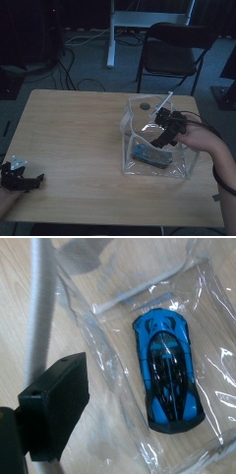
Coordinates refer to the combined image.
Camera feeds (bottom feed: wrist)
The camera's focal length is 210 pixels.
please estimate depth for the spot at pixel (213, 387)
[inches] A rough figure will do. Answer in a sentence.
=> The spot at pixel (213, 387) sits 11 inches from the camera.
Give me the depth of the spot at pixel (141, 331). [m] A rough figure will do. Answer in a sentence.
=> The spot at pixel (141, 331) sits 0.26 meters from the camera.
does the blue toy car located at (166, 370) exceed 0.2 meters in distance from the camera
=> Yep
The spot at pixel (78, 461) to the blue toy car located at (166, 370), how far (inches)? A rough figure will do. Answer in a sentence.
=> A string stretched from the spot at pixel (78, 461) to the blue toy car located at (166, 370) would measure 6 inches.
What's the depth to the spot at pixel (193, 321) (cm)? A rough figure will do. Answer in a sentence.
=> Measured from the camera, the spot at pixel (193, 321) is 28 centimeters away.
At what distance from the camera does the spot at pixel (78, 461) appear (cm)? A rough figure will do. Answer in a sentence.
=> Looking through the camera, the spot at pixel (78, 461) is about 28 centimeters away.
